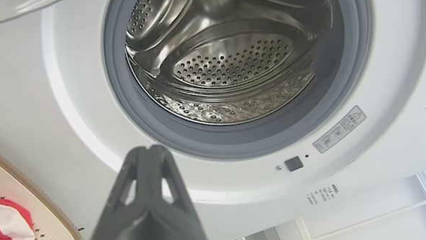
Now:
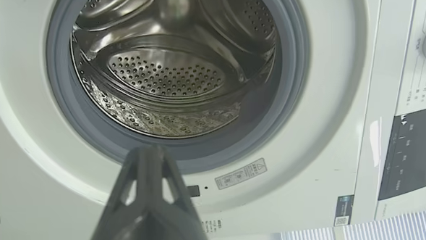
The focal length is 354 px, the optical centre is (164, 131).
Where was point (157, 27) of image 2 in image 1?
[206, 21]
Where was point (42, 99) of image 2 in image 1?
[122, 125]
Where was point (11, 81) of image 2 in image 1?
[92, 118]
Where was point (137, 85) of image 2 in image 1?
[207, 83]
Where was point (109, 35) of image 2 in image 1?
[165, 47]
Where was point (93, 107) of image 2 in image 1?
[173, 118]
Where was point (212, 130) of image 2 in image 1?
[291, 97]
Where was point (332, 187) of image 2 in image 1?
out of view
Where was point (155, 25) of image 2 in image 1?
[203, 20]
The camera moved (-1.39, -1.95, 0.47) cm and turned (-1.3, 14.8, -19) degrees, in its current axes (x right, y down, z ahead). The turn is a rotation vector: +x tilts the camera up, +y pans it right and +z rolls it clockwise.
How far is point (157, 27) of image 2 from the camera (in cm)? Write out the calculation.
Match in image 1: (206, 21)
Lens distortion: small
Corrected for the turn = (206, 21) rotated by (1.3, -14.8, 19) degrees = (151, 18)
Shift in y = 18 - 27 = -9 px, too small to triangulate
Depth: about 47.1 cm
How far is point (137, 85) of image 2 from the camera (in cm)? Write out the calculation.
Match in image 1: (207, 83)
Lens distortion: small
Corrected for the turn = (207, 83) rotated by (1.3, -14.8, 19) degrees = (131, 77)
Shift in y = 77 - 85 = -8 px, too small to triangulate
Depth: about 51.2 cm
